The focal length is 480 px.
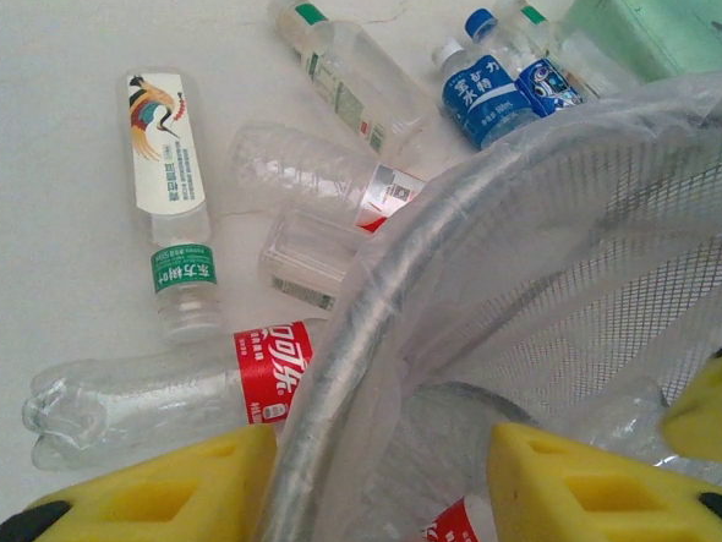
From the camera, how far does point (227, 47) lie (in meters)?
0.469

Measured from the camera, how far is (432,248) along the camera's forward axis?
10.3cm

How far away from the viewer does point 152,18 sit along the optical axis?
465 mm

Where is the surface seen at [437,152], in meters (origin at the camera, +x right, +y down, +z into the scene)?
(0.075, -0.116, 0.469)

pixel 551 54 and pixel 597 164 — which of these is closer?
pixel 597 164

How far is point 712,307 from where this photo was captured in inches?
7.34

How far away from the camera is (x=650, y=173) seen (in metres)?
0.145

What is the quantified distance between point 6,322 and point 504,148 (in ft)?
1.157

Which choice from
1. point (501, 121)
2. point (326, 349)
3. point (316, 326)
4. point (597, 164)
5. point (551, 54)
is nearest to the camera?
point (326, 349)

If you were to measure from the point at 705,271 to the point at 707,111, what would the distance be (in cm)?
7.9

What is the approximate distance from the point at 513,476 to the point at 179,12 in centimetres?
53.3

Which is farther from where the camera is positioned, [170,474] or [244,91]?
[244,91]

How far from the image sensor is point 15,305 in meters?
0.335

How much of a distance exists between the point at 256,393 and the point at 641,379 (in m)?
0.207

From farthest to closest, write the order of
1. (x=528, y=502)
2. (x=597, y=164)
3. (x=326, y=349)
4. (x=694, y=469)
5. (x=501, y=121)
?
(x=501, y=121) > (x=694, y=469) > (x=597, y=164) > (x=326, y=349) > (x=528, y=502)

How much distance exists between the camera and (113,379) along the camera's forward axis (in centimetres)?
29.0

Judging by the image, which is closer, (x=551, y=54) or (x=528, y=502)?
(x=528, y=502)

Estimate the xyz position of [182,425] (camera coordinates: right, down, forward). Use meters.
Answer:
(-0.111, 0.096, 0.301)

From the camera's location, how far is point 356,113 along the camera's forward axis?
416mm

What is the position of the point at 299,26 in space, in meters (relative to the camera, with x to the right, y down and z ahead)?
(-0.057, -0.227, 0.445)

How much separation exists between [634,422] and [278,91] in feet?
1.303

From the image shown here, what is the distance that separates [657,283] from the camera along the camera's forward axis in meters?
0.190

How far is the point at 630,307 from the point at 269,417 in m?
0.206
